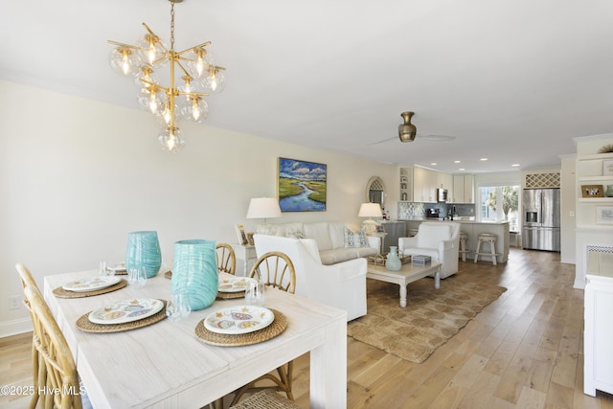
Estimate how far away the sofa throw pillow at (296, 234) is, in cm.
466.4
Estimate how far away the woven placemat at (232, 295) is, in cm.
154.3
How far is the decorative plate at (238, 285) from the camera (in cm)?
169.4
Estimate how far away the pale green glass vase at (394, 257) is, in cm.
379.5
